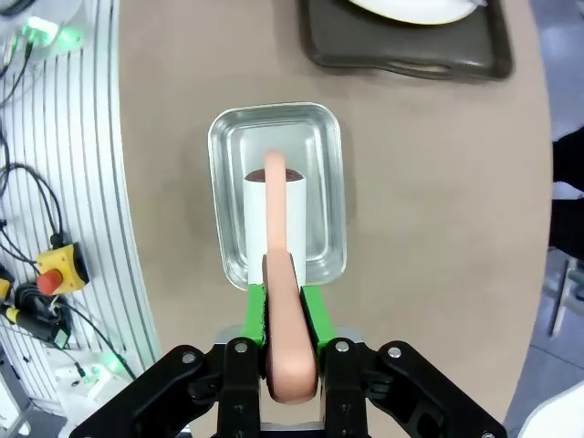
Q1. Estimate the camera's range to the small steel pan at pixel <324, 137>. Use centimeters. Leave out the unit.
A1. 31.4

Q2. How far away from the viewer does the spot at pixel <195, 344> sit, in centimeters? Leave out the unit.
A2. 40.7

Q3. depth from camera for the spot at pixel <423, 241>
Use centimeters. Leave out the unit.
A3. 39.5

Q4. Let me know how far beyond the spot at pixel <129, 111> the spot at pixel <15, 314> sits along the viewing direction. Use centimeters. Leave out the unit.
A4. 14.9

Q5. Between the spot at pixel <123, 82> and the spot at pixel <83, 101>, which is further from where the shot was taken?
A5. spot at pixel <83, 101>

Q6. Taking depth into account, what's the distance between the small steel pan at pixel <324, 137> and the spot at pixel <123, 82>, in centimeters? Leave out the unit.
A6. 24.8

